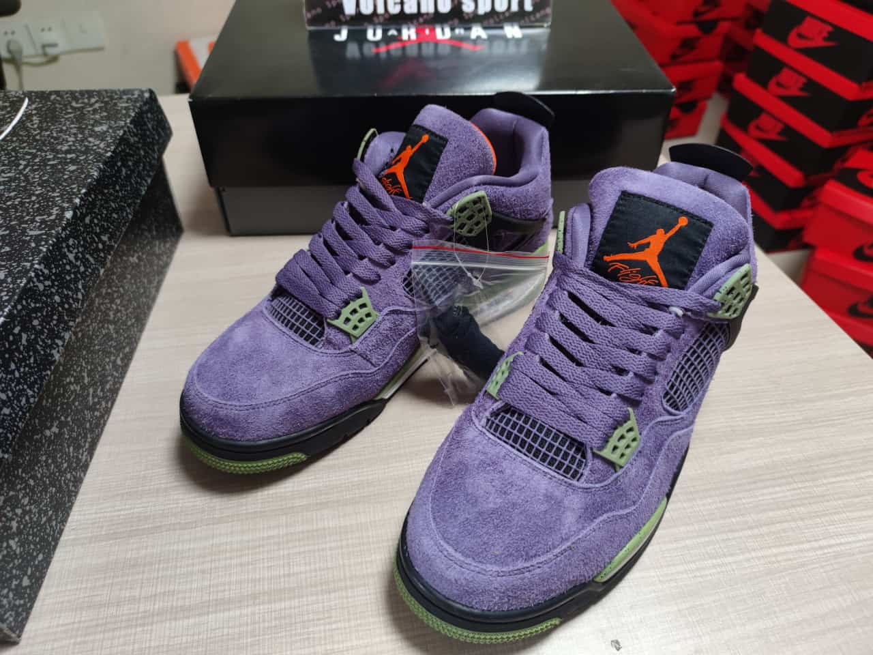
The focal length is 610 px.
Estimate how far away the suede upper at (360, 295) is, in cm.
39.5
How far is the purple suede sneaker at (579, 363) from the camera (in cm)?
33.3
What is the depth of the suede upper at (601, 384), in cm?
33.3
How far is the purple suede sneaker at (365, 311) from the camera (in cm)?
39.5
